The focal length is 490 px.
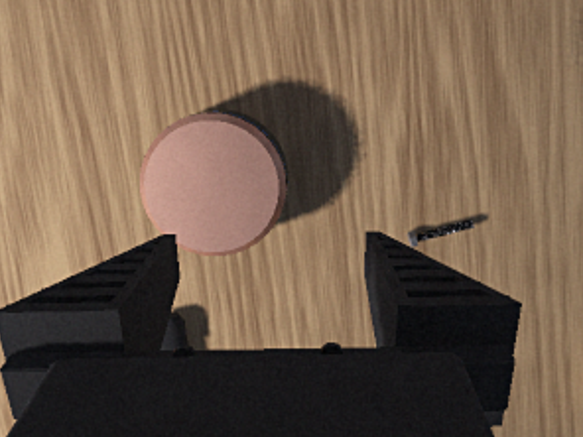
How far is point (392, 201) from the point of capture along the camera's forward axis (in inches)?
12.32

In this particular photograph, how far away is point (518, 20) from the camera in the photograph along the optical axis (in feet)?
0.905

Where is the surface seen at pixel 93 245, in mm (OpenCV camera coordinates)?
(-129, 14, 330)

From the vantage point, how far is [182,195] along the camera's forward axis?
281 millimetres

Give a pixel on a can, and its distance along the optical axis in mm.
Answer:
[215, 182], 278 mm

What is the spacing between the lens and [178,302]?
33.9 centimetres

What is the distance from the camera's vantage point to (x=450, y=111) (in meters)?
0.294

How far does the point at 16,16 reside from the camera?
287 mm

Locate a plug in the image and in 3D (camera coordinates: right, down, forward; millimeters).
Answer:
[174, 333], at (-75, 70, 330)

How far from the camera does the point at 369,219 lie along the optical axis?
1.041 feet

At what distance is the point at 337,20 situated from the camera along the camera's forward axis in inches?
11.03

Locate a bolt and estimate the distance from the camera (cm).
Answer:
[438, 233], 31.0 cm
